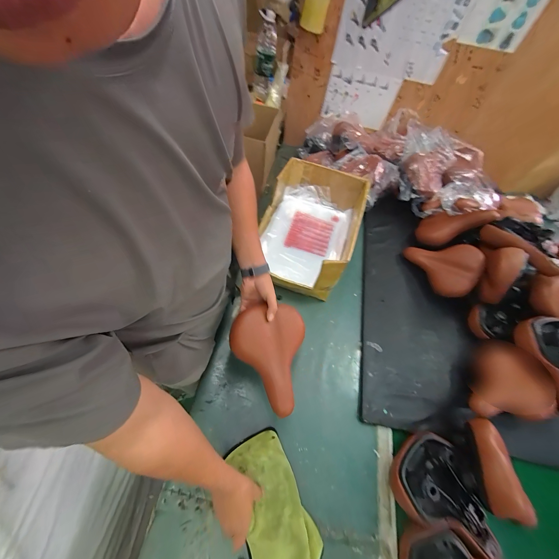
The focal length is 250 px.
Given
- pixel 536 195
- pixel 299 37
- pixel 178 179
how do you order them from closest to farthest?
pixel 178 179
pixel 299 37
pixel 536 195

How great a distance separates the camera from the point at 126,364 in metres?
0.280

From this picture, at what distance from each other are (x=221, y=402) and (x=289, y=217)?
2.366 feet

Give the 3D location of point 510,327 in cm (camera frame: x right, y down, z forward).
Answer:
(70.2, 14.7, 75.3)

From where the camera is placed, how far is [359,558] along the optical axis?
1.734ft

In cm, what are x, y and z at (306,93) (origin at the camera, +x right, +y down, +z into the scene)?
(12.1, -82.5, 109.7)

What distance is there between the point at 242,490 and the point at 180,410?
229mm

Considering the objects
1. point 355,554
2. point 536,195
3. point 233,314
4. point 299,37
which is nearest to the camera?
point 355,554

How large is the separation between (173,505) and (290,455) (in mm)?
277

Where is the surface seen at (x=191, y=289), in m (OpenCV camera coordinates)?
(-0.124, 0.014, 0.351)

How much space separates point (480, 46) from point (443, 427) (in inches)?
48.34

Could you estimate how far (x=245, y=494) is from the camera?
1.576ft

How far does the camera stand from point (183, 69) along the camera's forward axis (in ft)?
0.636

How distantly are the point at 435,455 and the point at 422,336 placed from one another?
0.331 m

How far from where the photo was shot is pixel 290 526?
20.36 inches

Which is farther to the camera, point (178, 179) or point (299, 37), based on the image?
point (299, 37)

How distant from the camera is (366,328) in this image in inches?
31.71

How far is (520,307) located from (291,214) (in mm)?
826

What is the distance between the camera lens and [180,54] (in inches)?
7.35

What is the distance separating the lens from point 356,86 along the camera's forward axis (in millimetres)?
1014

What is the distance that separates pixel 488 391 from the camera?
1.965 feet

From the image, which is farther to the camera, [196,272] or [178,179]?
[196,272]

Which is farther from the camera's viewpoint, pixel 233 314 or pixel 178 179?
pixel 233 314
